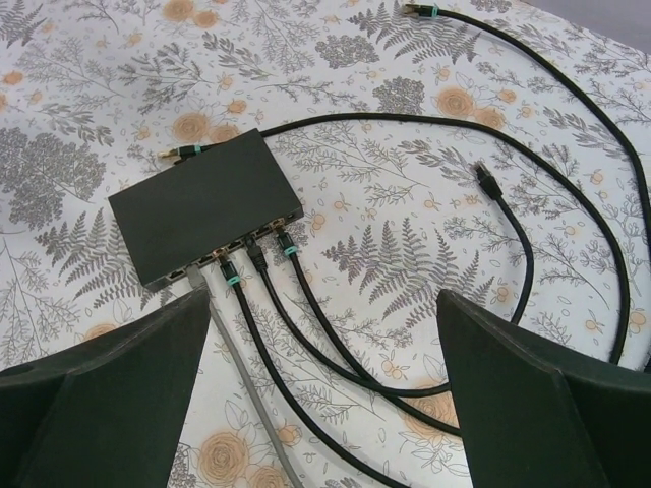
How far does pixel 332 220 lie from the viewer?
0.39 meters

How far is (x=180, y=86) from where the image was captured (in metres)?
0.45

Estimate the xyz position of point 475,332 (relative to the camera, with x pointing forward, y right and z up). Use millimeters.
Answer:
(110, 41, -23)

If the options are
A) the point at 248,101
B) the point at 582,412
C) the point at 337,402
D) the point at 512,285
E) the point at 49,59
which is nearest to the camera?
the point at 582,412

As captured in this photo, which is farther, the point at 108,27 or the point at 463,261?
the point at 108,27

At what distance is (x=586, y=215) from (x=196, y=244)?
36.9cm

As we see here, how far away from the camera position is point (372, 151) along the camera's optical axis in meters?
0.41

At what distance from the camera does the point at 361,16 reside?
0.48m

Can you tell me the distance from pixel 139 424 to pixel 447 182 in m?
0.36

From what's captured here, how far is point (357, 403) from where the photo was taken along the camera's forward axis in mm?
332

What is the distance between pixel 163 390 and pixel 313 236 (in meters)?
0.28

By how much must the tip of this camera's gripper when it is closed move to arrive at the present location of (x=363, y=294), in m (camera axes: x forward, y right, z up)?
(0.214, 0.036, -0.022)

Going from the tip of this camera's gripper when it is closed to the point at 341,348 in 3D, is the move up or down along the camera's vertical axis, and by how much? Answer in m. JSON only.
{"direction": "down", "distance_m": 0.063}

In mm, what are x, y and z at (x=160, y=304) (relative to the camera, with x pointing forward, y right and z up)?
(366, -152, -51)

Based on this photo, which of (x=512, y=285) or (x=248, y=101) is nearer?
(x=512, y=285)

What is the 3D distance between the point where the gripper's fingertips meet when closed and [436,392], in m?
0.22

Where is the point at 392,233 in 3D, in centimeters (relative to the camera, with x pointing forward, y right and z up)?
(38.2, 6.3, 1.4)

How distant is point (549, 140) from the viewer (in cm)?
41.2

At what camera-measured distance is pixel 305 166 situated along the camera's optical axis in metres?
0.41

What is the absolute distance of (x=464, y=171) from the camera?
1.319 ft

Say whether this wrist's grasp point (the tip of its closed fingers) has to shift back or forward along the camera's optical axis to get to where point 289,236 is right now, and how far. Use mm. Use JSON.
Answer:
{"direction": "forward", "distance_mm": 219}

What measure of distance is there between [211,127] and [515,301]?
1.153 feet

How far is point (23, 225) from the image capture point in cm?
39.8

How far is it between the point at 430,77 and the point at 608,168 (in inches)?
8.11

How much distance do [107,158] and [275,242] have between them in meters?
0.21

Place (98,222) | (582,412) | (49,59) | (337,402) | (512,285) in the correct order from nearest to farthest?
(582,412)
(337,402)
(512,285)
(98,222)
(49,59)

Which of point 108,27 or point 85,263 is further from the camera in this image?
point 108,27
